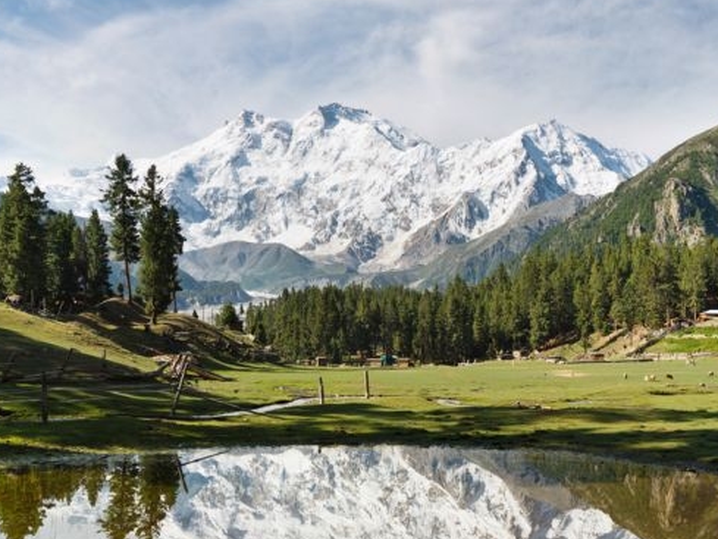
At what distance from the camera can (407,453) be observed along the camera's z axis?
141ft

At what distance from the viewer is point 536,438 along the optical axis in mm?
46691

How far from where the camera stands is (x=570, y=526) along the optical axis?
26336 mm

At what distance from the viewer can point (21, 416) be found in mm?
45793

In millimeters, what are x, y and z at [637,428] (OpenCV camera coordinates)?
(19141, 10926, 49220)

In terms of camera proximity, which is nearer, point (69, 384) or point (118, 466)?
point (118, 466)

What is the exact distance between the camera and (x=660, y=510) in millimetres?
28432

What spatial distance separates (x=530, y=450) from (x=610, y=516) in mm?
15829

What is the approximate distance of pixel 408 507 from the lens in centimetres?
2990

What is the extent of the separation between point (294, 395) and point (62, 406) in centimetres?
2707

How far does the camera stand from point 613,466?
124ft

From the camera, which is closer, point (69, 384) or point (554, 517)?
point (554, 517)

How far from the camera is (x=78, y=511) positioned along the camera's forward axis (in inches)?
1058

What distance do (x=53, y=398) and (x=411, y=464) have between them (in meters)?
28.7

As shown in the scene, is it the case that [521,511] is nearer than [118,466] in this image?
Yes

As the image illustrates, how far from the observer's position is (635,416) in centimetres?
5525

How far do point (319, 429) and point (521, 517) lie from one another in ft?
79.3

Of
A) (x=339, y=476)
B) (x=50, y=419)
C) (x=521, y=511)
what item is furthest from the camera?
(x=50, y=419)

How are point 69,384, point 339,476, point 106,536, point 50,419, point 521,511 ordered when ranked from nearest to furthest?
point 106,536, point 521,511, point 339,476, point 50,419, point 69,384

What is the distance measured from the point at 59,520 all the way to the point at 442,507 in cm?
1508

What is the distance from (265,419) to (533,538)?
3168 cm

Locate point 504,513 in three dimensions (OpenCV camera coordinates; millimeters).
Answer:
(5846, 9829, 28649)

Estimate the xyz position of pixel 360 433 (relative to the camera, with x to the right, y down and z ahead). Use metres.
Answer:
(0.10, 11.39, 49.11)
